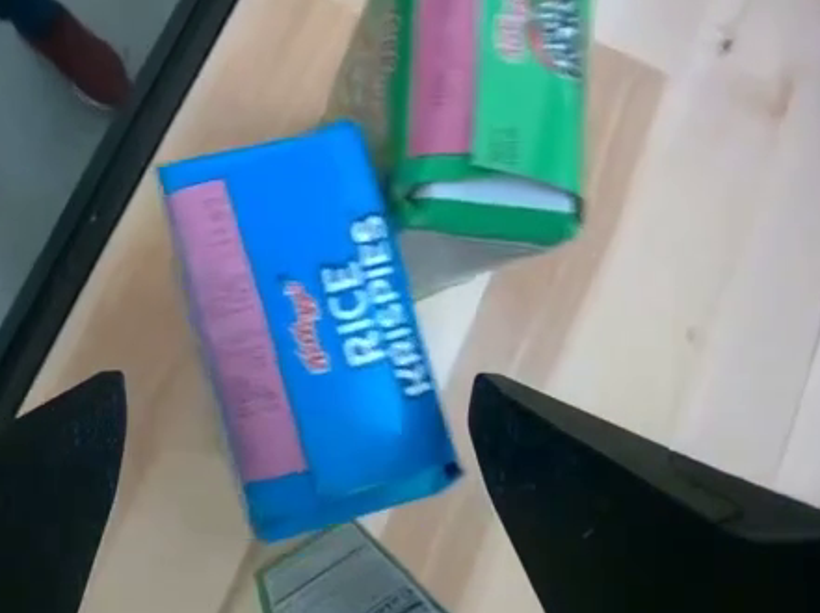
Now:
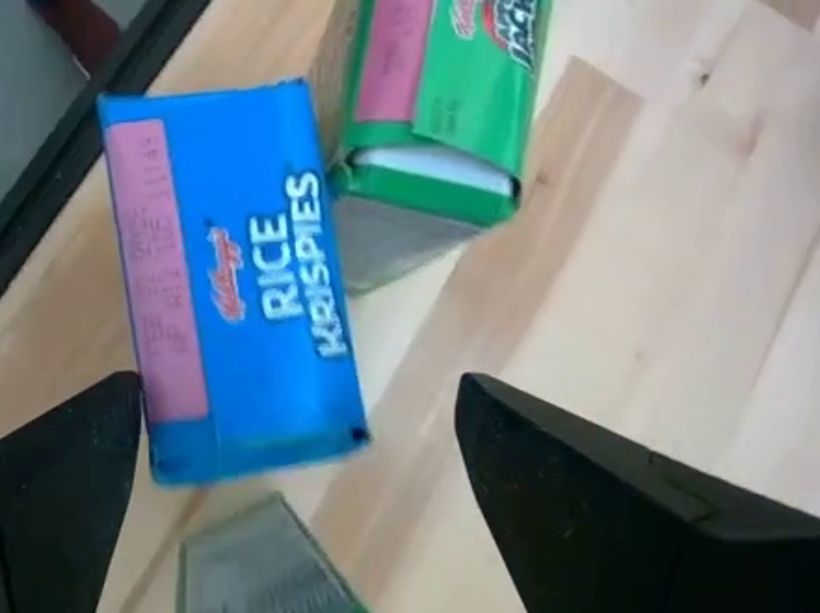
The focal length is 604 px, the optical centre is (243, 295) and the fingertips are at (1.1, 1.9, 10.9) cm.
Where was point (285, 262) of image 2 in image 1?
[361, 308]
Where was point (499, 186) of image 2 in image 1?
[561, 205]
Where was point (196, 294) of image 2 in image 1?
[279, 350]
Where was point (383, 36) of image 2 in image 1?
[429, 68]
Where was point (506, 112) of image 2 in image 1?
[561, 131]
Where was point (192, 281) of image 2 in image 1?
[274, 338]
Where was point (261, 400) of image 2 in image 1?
[355, 448]
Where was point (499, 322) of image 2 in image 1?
[548, 313]
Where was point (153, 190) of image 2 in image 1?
[223, 251]
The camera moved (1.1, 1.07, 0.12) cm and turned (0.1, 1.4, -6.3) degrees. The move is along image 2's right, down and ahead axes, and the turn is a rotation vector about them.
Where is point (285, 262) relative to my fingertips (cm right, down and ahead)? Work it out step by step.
In image 1: (361, 308)
Lens distortion: small
Without the rotation = (361, 308) rotated by (-0.1, -1.4, 6.3) degrees = (344, 321)
Parallax in x = 344 - 285 = 59 px
Pixels from centre = 344 - 243 = 101 px
Depth = (focal length * move right - pixels from centre * move ahead) / parallax = (604 * 1.1 - 101 * 0.12) / 59 = (664.4 - 12.12) / 59 = 652.28 / 59 = 11.1 cm
Right of the camera = (x - centre x) * depth / focal length = (285 - 243) * 11.1 / 604 = 0.8 cm
Down from the camera = (y - centre y) * depth / focal length = (262 - 295) * 11.1 / 604 = -0.6 cm
Offset = (right, down, depth) - fingertips = (0.8, -0.6, 11.1) - (1.1, 1.9, 10.9) = (-0.3, -2.5, 0.2) cm
Would the fingertips close on that exact spot? no
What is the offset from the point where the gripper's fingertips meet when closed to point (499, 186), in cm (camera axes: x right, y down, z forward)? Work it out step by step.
In image 1: (561, 205)
Lens distortion: small
Without the rotation = (561, 205) rotated by (-0.1, -1.4, 6.3) degrees = (550, 241)
Parallax in y = 241 - 186 = 55 px
Pixels from centre = 241 - 295 = -54 px
Depth = (focal length * move down - pixels from centre * move ahead) / parallax = (604 * 1.07 - (-54) * 0.12) / 55 = (646.28 - (-6.48)) / 55 = 652.76 / 55 = 11.9 cm
Right of the camera = (x - centre x) * depth / focal length = (499 - 243) * 11.9 / 604 = 5.0 cm
Down from the camera = (y - centre y) * depth / focal length = (186 - 295) * 11.9 / 604 = -2.1 cm
Offset = (right, down, depth) - fingertips = (5.0, -2.1, 11.9) - (1.1, 1.9, 10.9) = (3.9, -4.0, 1.0) cm
Would the fingertips close on that exact spot? no
